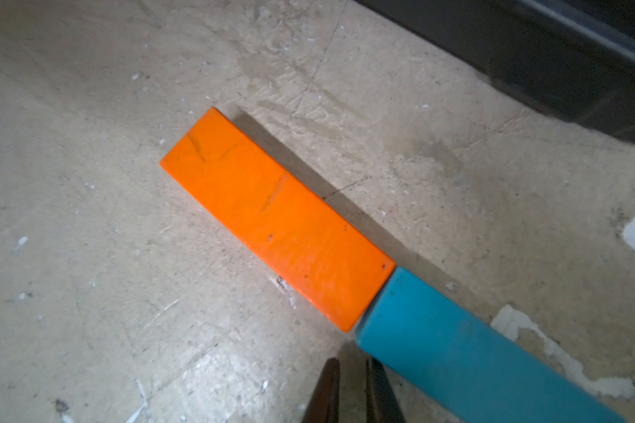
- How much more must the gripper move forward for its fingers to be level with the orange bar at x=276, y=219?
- 2.0 centimeters
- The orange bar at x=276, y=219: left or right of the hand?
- Left
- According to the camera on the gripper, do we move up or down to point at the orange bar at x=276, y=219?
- Up
